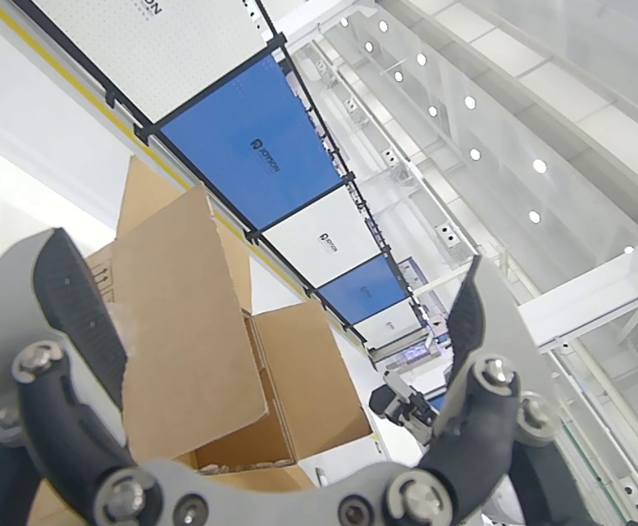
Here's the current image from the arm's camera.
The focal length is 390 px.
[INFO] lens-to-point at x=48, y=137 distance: 1.58 metres
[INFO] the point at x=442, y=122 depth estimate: 10.78 metres
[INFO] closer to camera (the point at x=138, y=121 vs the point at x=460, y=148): The point at x=138, y=121
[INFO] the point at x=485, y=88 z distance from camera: 9.39 metres
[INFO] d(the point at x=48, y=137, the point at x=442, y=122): 10.76 metres
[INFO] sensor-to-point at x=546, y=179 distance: 9.33 metres
